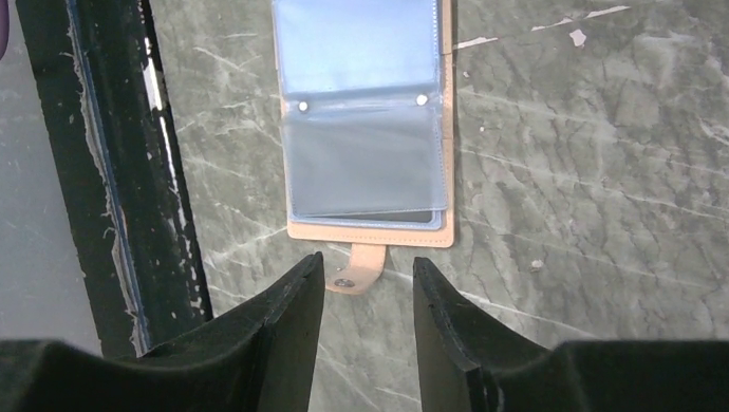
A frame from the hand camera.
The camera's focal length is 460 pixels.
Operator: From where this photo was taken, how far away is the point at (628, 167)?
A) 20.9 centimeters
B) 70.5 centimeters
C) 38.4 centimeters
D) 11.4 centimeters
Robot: A
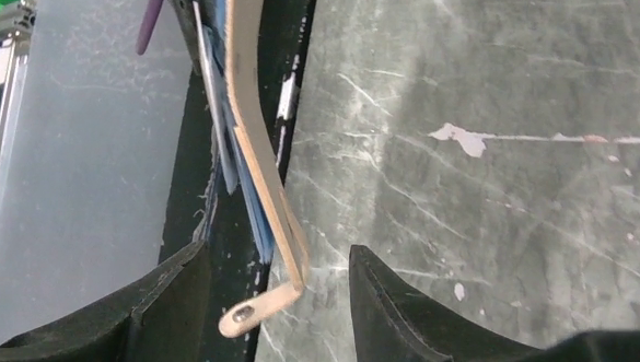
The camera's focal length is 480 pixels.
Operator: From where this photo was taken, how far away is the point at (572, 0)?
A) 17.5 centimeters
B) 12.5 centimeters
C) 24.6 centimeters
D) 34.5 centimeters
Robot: C
